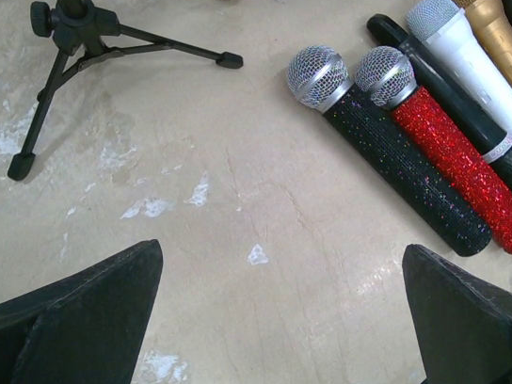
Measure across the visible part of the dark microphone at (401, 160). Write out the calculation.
Physical span ≈ 23.2 cm
Opposite edges: (296, 55), (486, 245)
Span in pixels = sqrt((486 - 296)^2 + (245 - 55)^2) = 269 px
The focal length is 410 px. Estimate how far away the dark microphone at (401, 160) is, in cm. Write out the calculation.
Distance from the camera = focal length * physical span / span in pixels = 410 * 23.2 / 269 = 35.4 cm
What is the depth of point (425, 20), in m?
0.368
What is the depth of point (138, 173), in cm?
32.3
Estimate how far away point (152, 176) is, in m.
0.325
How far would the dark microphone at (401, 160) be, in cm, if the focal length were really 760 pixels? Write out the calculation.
Distance from the camera = focal length * physical span / span in pixels = 760 * 23.2 / 269 = 65.5 cm
